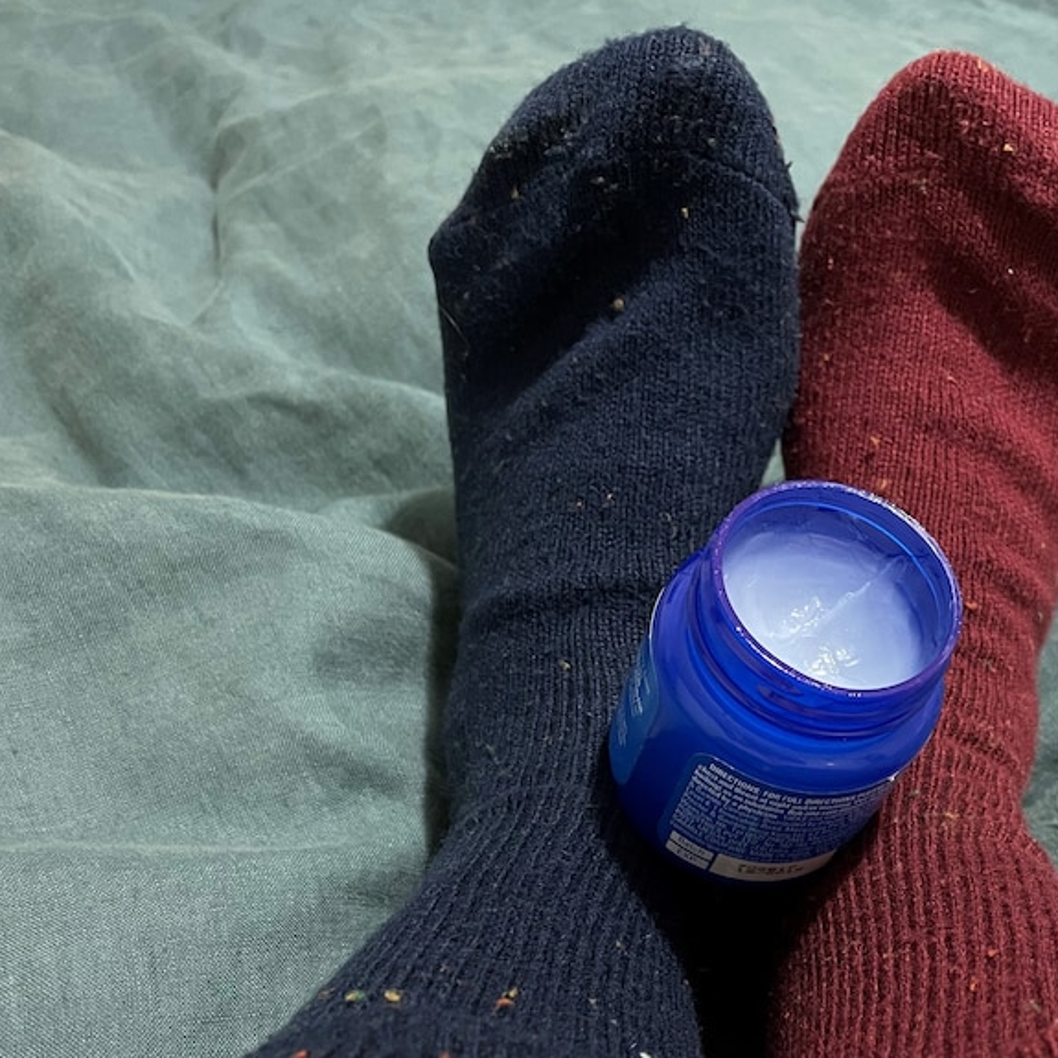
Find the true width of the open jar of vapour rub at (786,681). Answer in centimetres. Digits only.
5.3
